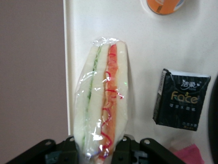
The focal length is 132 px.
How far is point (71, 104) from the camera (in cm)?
20.1
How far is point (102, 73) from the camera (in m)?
0.140
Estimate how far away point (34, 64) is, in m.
0.207
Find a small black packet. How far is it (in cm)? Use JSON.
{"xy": [180, 99], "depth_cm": 15.8}
